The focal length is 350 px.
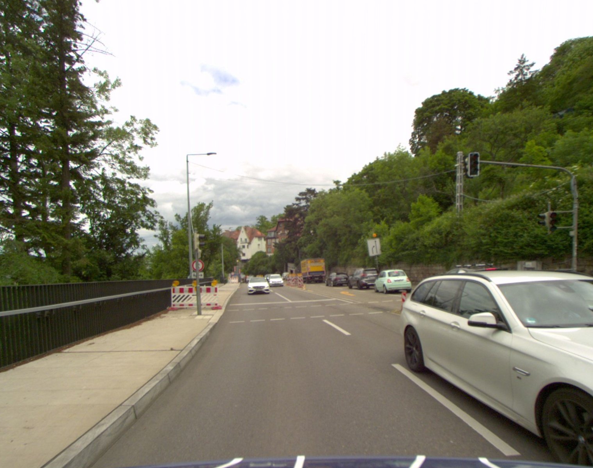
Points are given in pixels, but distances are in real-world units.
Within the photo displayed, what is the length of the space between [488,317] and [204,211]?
35690 millimetres

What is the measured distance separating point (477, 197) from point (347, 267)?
19.2 meters

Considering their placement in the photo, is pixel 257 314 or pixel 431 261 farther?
pixel 431 261

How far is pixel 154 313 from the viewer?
14081 mm

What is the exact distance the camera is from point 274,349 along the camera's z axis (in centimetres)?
781

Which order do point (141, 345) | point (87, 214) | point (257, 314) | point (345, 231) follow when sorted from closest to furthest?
point (141, 345)
point (257, 314)
point (87, 214)
point (345, 231)

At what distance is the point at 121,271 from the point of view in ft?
54.8

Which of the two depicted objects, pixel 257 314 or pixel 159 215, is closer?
pixel 257 314

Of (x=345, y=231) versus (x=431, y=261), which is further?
(x=345, y=231)

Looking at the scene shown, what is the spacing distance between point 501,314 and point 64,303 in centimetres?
821

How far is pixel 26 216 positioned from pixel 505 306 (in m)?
22.1

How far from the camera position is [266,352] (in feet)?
24.8

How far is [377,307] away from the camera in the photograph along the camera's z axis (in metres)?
15.1

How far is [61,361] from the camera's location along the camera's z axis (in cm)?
652

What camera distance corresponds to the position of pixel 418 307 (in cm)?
509

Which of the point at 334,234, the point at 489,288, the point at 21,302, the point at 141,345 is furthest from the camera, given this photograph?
the point at 334,234

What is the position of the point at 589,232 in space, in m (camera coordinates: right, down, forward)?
(12.43, -0.01, 15.01)

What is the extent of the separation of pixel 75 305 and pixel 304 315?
26.1 feet

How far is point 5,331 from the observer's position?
5622mm

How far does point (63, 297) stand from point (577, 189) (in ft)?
60.9

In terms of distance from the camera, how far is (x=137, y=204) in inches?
782

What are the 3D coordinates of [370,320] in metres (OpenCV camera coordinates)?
(2.46, 2.89, 11.51)

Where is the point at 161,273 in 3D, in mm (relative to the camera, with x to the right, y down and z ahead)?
(-13562, 4096, 35767)
